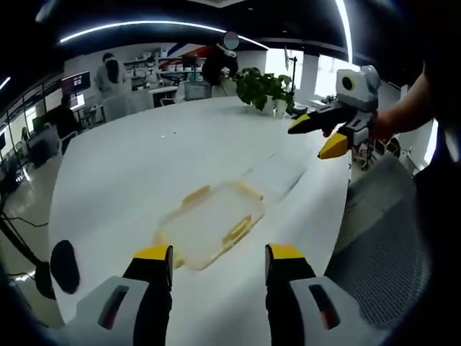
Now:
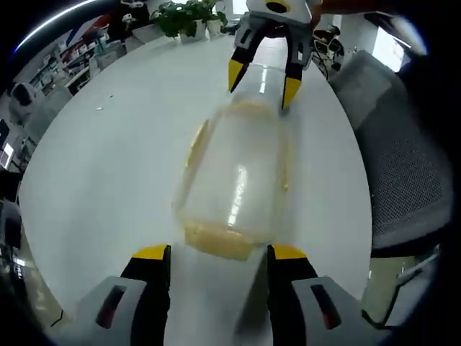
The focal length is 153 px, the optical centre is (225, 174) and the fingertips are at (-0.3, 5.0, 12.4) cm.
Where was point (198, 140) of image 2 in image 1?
[197, 195]
